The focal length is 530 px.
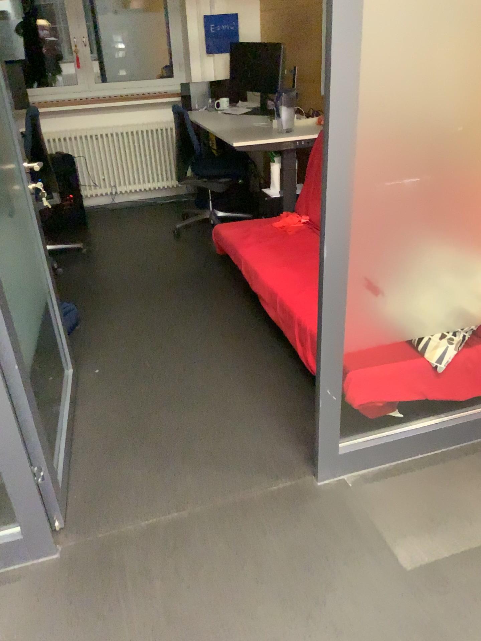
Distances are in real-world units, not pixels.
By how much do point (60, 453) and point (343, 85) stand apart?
57.1 inches

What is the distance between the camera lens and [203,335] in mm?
2867

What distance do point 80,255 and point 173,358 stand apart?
1.73m

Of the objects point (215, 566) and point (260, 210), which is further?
point (260, 210)

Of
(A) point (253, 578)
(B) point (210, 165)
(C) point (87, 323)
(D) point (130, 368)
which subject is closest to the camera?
(A) point (253, 578)

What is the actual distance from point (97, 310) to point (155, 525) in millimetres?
1705

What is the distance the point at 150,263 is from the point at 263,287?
1486mm

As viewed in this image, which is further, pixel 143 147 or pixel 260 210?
pixel 143 147

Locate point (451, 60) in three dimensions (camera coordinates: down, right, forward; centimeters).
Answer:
(-65, 54, 136)

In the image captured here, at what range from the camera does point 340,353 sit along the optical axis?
168 centimetres

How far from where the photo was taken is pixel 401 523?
67.9 inches

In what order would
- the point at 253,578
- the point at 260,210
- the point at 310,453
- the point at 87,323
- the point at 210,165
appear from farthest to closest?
the point at 210,165, the point at 260,210, the point at 87,323, the point at 310,453, the point at 253,578

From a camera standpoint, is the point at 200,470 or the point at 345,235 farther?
the point at 200,470

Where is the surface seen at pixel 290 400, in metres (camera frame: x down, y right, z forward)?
(0.38, 0.22, 2.34)

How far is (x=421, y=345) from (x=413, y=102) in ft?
2.81

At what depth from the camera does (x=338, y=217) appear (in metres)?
1.42

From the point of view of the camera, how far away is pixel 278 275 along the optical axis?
2.59 m

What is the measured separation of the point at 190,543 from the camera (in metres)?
1.70

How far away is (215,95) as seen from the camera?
4.80 meters

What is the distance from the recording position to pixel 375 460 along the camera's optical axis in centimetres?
192

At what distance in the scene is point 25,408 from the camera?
1514 mm

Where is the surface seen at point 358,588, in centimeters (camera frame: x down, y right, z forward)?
(79, 34, 153)

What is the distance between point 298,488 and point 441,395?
63 cm
